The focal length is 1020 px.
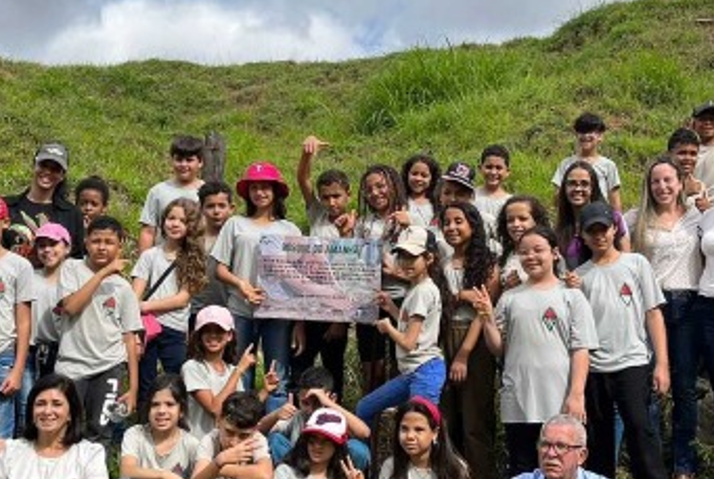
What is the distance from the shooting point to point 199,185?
664 cm

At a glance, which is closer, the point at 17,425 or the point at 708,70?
the point at 17,425

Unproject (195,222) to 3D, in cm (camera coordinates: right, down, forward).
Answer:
(-95, -10, 615)

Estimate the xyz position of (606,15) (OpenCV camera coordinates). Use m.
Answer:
(4.75, -4.25, 19.40)

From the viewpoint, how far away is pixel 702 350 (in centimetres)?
549

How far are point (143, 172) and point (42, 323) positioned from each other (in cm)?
637

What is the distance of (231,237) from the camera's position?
607cm

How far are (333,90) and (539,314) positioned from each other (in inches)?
574

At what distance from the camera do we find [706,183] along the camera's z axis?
6.66 m

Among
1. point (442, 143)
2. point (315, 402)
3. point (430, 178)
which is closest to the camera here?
point (315, 402)

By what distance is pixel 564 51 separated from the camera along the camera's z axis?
62.4ft

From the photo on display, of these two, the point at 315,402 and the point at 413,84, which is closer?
the point at 315,402

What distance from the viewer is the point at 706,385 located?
260 inches

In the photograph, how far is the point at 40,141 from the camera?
478 inches

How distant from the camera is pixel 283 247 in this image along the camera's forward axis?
600cm

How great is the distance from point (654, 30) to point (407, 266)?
13709 millimetres

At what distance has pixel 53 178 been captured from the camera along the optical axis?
6443 mm

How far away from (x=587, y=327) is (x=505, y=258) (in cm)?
83

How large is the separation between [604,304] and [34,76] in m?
15.0

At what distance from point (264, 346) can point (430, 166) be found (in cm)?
155

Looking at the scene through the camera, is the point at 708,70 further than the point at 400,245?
Yes

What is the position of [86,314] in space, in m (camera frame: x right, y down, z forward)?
(-1.46, 0.41, 5.61)

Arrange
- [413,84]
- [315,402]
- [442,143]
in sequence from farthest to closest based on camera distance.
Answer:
1. [413,84]
2. [442,143]
3. [315,402]
